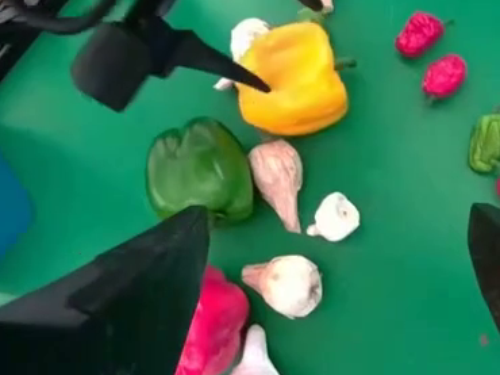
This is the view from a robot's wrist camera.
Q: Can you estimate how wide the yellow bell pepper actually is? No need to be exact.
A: about 7 cm
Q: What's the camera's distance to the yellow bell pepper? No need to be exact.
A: about 30 cm
